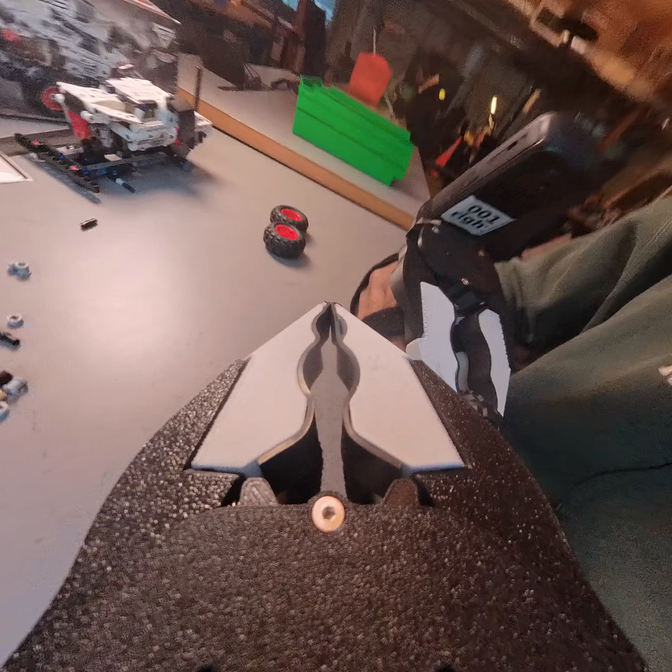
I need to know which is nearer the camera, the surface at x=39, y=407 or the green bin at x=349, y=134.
The surface at x=39, y=407.
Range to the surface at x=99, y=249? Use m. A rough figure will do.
~0.26 m.
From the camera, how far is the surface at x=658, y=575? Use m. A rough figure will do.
~0.15 m.
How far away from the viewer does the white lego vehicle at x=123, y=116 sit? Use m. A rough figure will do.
~0.30 m.
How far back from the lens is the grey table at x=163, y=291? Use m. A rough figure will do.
~0.26 m.
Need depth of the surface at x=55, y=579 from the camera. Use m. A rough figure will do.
~0.13 m.
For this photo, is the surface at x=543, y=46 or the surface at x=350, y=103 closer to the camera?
The surface at x=350, y=103.
